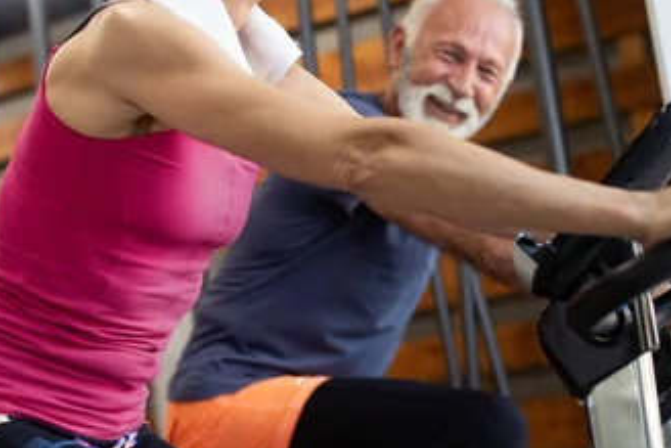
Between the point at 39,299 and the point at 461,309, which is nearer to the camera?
the point at 39,299

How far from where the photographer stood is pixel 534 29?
265 centimetres

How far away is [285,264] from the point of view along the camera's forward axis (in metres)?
1.90

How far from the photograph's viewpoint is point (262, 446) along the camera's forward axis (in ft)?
5.73

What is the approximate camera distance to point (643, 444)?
123 cm

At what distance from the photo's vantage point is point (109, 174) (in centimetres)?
123

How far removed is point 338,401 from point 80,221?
0.60 meters

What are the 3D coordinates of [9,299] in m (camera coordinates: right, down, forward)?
(-0.35, 0.08, 1.29)

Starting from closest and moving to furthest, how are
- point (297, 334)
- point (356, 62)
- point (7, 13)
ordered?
point (297, 334), point (356, 62), point (7, 13)

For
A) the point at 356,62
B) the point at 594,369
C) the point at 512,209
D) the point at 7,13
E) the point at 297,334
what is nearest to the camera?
the point at 512,209

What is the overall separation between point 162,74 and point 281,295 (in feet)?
2.60

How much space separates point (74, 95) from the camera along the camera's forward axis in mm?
1213

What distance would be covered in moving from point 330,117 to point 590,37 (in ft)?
5.65

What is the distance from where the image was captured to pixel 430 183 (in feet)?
3.37

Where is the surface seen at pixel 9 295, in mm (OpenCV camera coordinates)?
(-349, 77, 1288)

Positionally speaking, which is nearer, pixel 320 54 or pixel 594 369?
pixel 594 369

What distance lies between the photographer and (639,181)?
1165mm

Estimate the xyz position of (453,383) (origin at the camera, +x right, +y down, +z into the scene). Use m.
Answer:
(0.27, 0.36, 2.78)

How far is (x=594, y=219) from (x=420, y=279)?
40.0 inches

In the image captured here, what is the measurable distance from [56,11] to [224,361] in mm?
2557

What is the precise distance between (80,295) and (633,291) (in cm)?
58

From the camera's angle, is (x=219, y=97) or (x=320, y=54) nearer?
(x=219, y=97)

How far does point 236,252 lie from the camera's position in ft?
6.49
